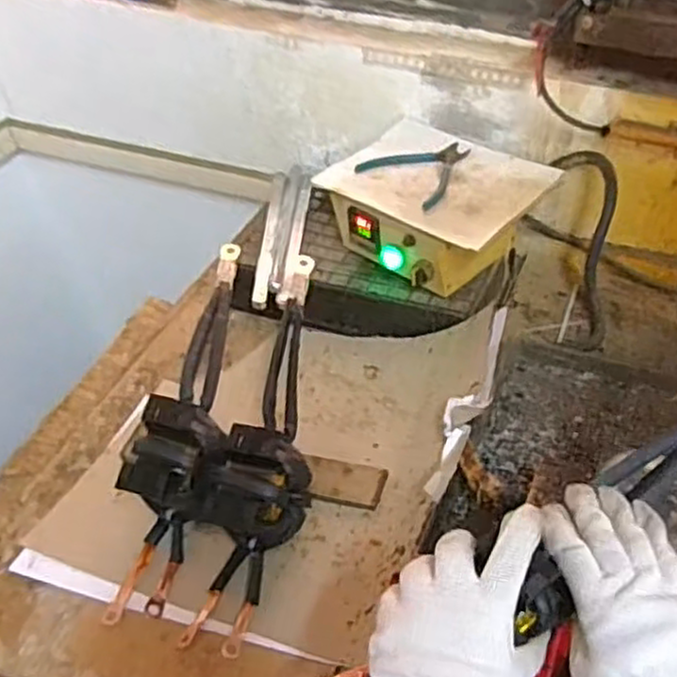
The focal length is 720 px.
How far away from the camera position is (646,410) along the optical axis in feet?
2.681

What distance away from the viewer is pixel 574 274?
103.1 centimetres

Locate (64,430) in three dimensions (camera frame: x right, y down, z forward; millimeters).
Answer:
(-302, 116, 884)

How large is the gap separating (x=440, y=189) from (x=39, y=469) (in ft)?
1.848

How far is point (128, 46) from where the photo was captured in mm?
1243

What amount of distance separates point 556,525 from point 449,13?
2.598 feet

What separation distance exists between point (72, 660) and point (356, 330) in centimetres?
51.6

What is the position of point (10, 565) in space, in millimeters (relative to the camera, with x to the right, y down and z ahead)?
(-324, 236, 762)

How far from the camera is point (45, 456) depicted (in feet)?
2.797

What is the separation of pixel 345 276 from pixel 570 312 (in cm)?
30.5

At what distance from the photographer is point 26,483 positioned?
2.719 feet

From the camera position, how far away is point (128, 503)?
820 mm

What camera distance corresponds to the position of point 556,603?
430 millimetres

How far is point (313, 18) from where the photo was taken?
1.122 meters

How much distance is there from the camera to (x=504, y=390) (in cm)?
85.5

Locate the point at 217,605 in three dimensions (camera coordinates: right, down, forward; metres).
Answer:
(-0.117, 0.262, 0.694)
